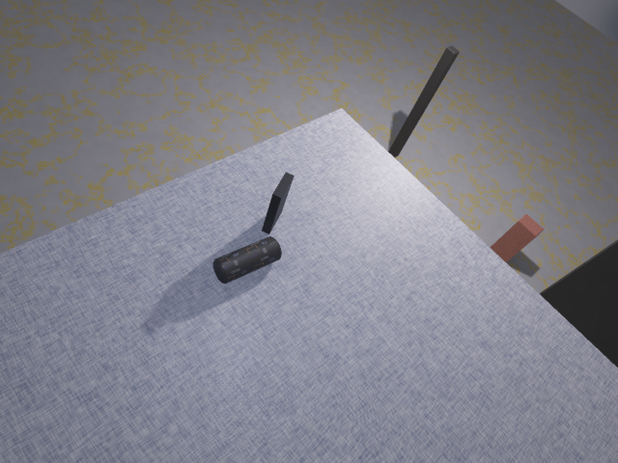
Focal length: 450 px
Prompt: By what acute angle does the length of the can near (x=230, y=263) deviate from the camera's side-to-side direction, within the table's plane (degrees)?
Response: 34°.

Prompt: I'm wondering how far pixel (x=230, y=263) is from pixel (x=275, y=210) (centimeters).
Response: 14.5 cm.

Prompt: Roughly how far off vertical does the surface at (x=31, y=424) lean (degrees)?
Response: 90°.

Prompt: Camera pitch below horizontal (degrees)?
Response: 52°.

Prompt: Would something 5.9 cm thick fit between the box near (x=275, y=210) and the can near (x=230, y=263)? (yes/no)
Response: No.

